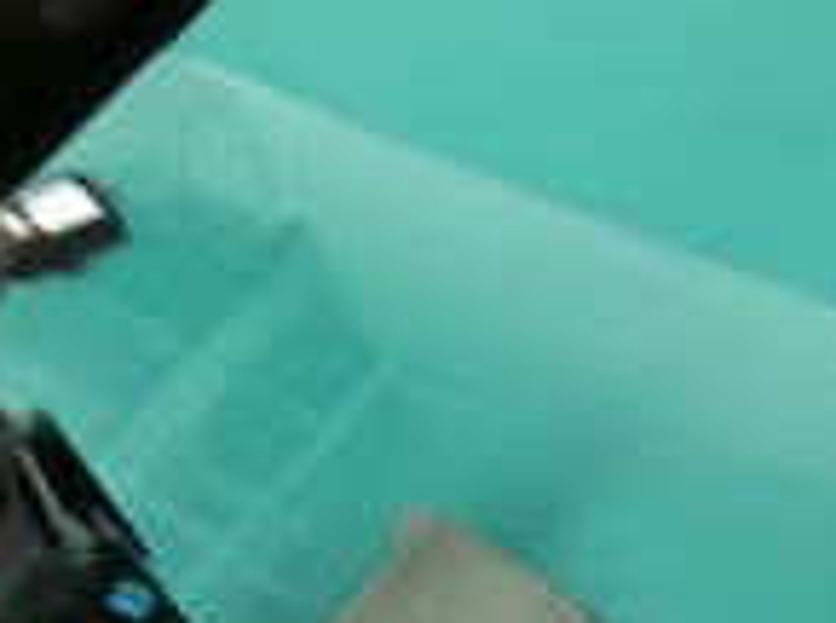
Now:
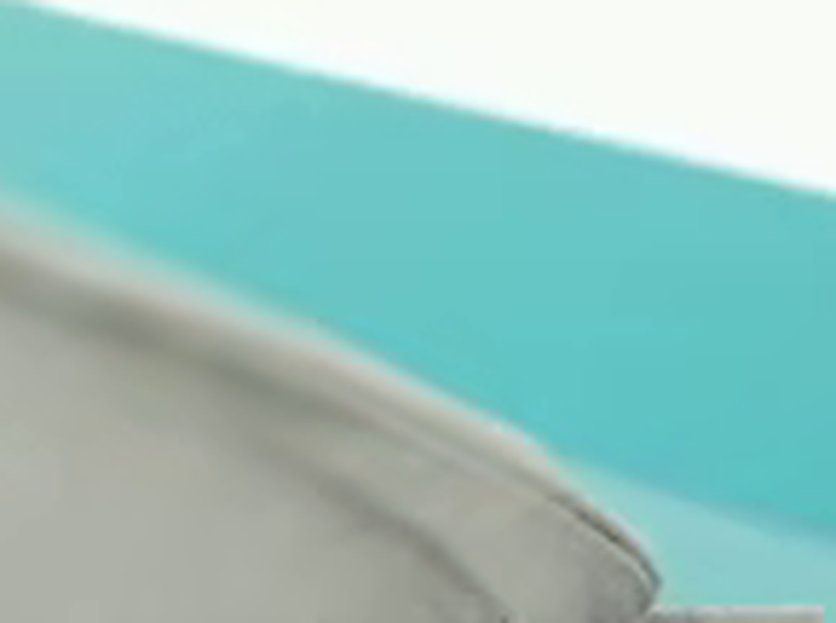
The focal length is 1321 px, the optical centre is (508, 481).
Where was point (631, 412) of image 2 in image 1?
out of view
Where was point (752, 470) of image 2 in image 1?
out of view
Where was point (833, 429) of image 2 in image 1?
out of view
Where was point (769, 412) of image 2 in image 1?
out of view
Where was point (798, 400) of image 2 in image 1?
out of view
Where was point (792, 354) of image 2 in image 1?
out of view
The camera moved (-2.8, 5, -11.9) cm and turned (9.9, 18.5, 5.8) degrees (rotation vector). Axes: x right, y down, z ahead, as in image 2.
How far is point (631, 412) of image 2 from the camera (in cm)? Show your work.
In image 1: out of view, so can't triangulate
Depth: about 82.9 cm
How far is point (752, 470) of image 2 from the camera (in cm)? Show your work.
In image 1: out of view, so can't triangulate
Depth: about 80.4 cm
